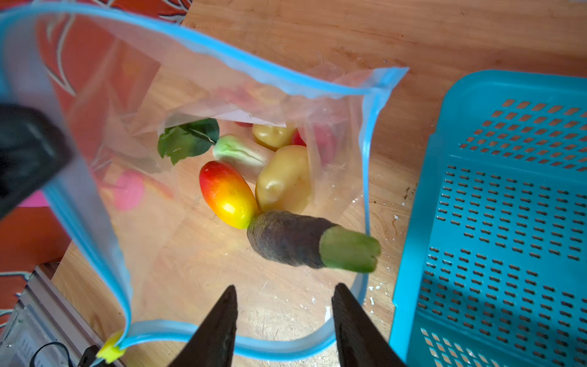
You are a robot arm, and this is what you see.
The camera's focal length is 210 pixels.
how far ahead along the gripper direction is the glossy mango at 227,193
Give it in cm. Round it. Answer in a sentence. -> I'd say 12 centimetres.
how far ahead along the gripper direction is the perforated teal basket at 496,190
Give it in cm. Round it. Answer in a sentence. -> I'd say 15 centimetres.
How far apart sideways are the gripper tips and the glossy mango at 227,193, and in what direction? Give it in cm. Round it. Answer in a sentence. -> It's 6 centimetres left.
